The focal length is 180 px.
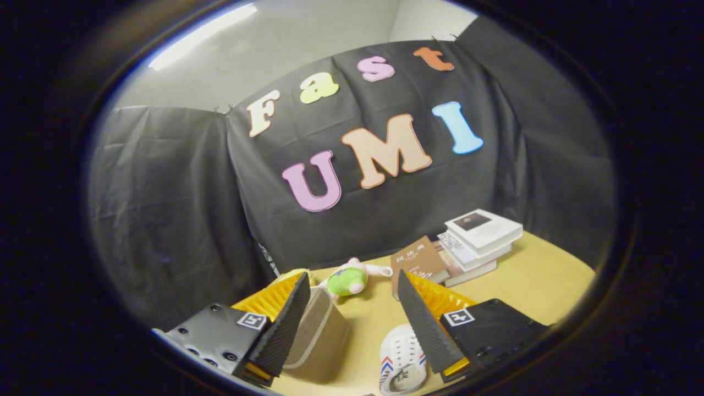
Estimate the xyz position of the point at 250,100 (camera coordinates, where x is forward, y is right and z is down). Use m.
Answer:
(0.986, -0.825, -0.926)

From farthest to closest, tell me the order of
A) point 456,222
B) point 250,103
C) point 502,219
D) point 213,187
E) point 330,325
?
point 250,103
point 213,187
point 456,222
point 502,219
point 330,325

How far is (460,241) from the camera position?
1.717 feet

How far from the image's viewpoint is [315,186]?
3.171 feet

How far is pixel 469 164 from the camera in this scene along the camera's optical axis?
751 mm

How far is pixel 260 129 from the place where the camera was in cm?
98.8

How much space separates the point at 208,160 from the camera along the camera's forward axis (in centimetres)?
78.0

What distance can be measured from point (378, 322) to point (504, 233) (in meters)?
0.455

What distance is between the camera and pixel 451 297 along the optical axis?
0.293ft

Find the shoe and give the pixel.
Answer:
[403, 359]

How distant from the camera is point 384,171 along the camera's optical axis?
0.879 m

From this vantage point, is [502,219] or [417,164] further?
[417,164]

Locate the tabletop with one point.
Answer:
[538,280]

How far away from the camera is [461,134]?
74.0 cm

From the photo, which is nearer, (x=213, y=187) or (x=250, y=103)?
(x=213, y=187)

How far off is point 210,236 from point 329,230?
663 millimetres

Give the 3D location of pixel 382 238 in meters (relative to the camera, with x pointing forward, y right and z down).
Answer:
(0.931, 0.134, 0.204)

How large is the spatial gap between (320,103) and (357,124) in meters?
0.295

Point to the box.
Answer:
(319, 341)

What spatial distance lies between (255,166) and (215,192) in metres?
0.327
